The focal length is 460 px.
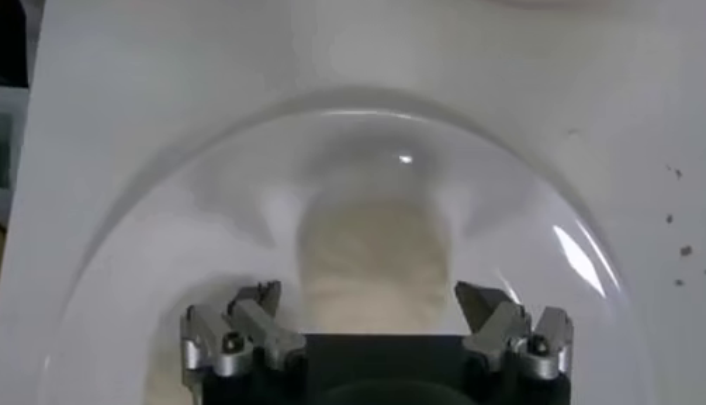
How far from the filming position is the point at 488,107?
0.290 metres

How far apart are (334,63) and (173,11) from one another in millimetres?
102

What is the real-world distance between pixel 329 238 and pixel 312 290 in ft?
0.101

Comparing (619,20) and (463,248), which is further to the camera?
(619,20)

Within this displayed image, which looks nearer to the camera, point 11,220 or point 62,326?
point 62,326

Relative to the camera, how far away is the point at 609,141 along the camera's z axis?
297 millimetres

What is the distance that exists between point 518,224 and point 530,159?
4.7cm

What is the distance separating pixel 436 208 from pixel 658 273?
15.2 cm

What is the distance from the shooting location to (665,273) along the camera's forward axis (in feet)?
0.963

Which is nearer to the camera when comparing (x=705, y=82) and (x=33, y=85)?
(x=33, y=85)

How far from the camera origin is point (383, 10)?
288mm

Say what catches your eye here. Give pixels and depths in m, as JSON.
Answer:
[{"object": "plate", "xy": [176, 231], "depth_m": 0.246}, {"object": "baozi", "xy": [369, 258], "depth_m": 0.266}]

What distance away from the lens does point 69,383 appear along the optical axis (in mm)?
232

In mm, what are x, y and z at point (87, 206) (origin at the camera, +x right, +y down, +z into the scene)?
(-150, 2, 257)

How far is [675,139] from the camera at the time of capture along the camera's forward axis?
0.303 metres

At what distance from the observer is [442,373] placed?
5.73 inches

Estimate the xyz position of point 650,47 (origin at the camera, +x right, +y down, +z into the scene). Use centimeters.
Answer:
(20.2, -10.5, 30.7)

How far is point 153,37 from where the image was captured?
27.0 centimetres
